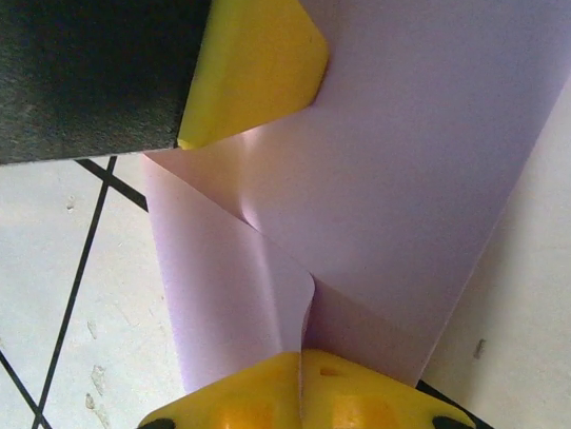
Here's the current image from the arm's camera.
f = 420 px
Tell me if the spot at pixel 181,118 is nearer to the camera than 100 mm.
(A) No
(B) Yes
(B)
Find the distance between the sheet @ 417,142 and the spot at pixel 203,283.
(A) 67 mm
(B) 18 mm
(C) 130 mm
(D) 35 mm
(A)
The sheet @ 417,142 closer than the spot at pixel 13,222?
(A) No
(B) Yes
(B)
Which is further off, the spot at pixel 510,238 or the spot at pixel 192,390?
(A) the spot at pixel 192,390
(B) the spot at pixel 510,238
(A)
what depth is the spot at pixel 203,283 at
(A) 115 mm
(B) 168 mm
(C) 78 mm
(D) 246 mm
(A)
